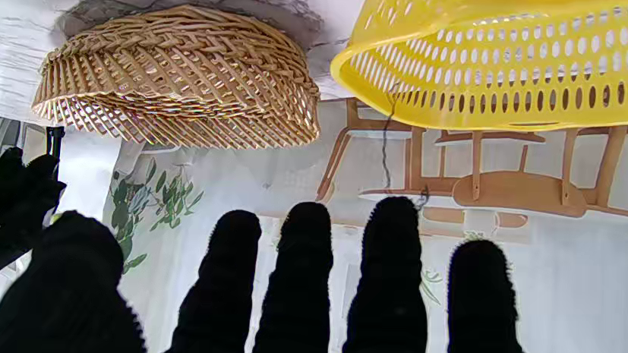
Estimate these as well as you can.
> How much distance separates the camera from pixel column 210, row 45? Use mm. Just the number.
283
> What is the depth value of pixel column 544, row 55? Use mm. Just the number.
272
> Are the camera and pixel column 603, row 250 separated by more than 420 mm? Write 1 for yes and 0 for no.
1
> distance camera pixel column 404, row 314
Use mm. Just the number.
114
